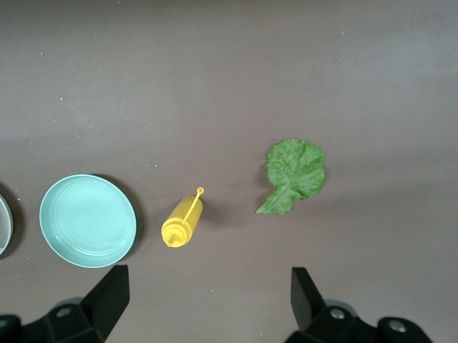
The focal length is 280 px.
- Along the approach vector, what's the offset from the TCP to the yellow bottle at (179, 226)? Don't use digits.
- Twenty-five centimetres
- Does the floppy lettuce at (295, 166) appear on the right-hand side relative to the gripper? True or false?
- True
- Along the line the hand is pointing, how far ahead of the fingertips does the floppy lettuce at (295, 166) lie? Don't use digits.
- Thirty-eight centimetres
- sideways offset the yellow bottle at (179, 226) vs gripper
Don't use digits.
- Left six centimetres
